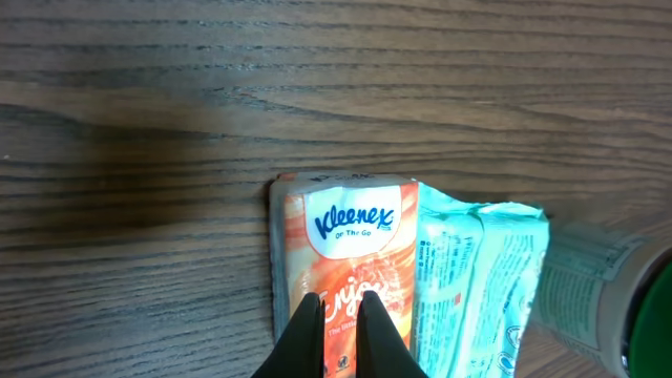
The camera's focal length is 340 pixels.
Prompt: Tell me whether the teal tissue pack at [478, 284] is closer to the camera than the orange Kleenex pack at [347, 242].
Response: No.

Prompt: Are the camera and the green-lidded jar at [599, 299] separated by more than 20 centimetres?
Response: No.

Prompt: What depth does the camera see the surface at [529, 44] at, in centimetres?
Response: ~17.0 centimetres.

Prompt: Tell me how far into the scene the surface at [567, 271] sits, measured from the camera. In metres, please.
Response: ~0.160 metres.

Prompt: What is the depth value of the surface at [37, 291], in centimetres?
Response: ~10.3 centimetres.

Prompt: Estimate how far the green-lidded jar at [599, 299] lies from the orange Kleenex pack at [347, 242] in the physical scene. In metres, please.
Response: ~0.118 metres.

